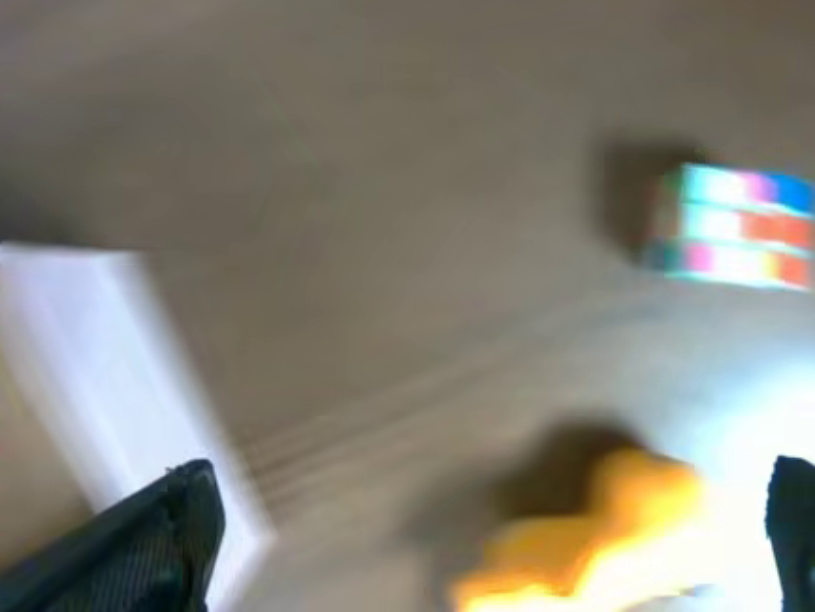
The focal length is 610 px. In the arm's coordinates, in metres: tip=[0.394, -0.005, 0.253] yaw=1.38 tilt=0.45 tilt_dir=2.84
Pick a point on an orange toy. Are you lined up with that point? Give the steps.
Orange toy: pixel (616, 556)
Spot straight below the gripper: (455, 340)
Offset right in the image ≈ 0.078 m
Offset up in the image ≈ -0.100 m
Image right, in the arm's axes = (cos(yaw), sin(yaw)) = (cos(1.38), sin(1.38)) = (0.190, 0.982)
Image up, in the arm's axes = (-sin(yaw), cos(yaw)) = (-0.982, 0.190)
Move = offset right × image right + offset up × image up = 0.078 × (0.190, 0.982) + (-0.100) × (-0.982, 0.190) = (0.113, 0.058) m
New position = tip + move = (0.394, -0.005) + (0.113, 0.058) = (0.507, 0.053) m
Length of the move = √(0.113² + 0.058²) = 0.127 m
Lined up (within 0.02 m)? 0.127 ≥ 0.02, so no
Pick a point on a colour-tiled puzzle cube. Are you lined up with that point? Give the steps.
Colour-tiled puzzle cube: pixel (733, 217)
Spot straight below the gripper: (455, 340)
Offset right in the image ≈ 0.138 m
Offset up in the image ≈ 0.067 m
Image right, in the arm's axes = (cos(yaw), sin(yaw)) = (cos(1.38), sin(1.38)) = (0.190, 0.982)
Image up, in the arm's axes = (-sin(yaw), cos(yaw)) = (-0.982, 0.190)
Move = offset right × image right + offset up × image up = 0.138 × (0.190, 0.982) + 0.067 × (-0.982, 0.190) = (-0.040, 0.148) m
New position = tip + move = (0.394, -0.005) + (-0.040, 0.148) = (0.354, 0.143) m
Length of the move = √((-0.040)² + 0.148²) = 0.153 m
Lined up (within 0.02 m)? 0.153 ≥ 0.02, so no
